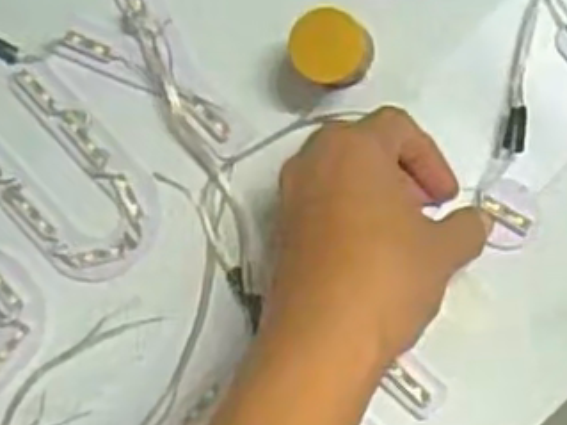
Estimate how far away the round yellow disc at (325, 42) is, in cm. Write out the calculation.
Opposite edges: (286, 48), (374, 48)
Physical span ≈ 4.0 cm
Apparent span = 374 - 286 = 88 px
Focal length ≈ 1090 px
Depth = focal length * physical span / apparent span = 1090 * 4.0 / 88 = 49.5 cm
